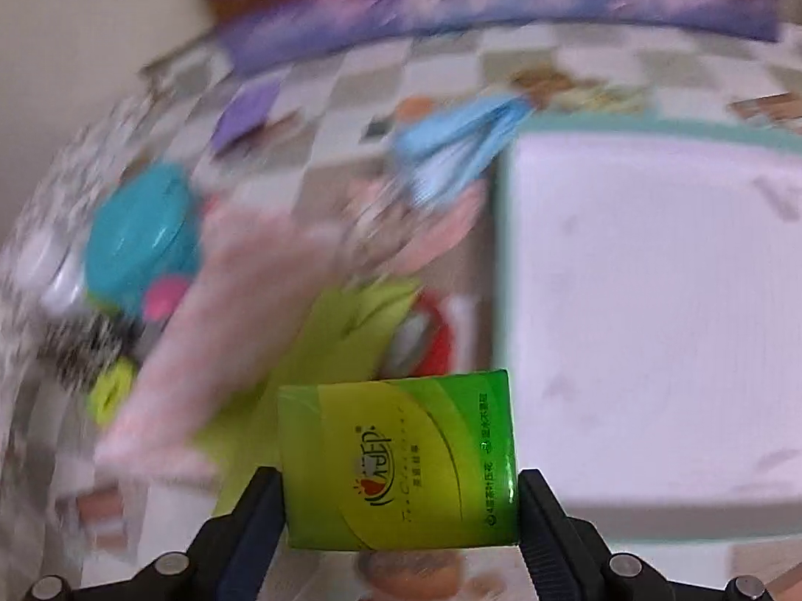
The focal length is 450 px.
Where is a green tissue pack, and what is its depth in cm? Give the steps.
Position in the image: (396, 464)
Endpoints: (389, 380), (403, 550)
Span in the image = sqrt((403 - 389)**2 + (550 - 380)**2) = 171 px
Actual span ~ 4.4 cm
Depth = focal length * actual span / span in the image = 450 * 4.4 / 171 = 11.6 cm
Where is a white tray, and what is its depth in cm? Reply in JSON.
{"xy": [717, 309], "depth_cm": 18.9}
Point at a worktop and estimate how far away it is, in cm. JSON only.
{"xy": [741, 581], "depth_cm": 6.2}
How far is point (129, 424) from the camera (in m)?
0.192
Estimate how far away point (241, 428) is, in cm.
20.9
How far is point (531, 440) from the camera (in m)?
0.199
